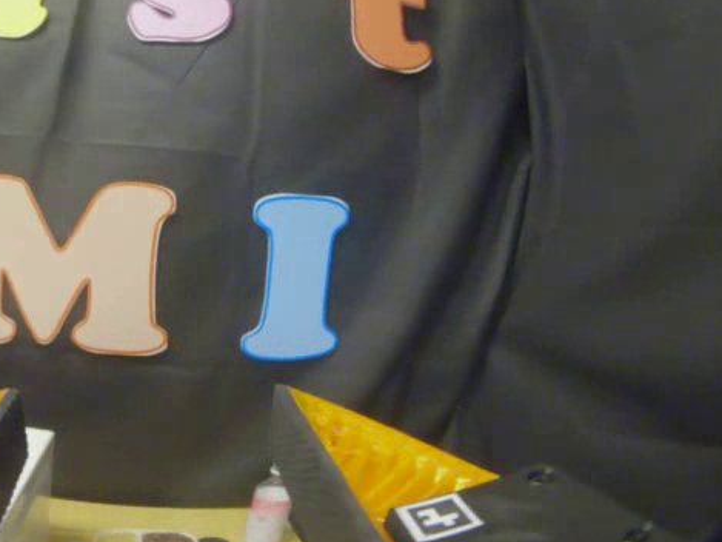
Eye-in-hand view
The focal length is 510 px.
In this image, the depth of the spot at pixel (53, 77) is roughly 0.64 m.
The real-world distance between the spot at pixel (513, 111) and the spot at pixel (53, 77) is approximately 0.90 m.
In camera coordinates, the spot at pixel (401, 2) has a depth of 0.89 m.
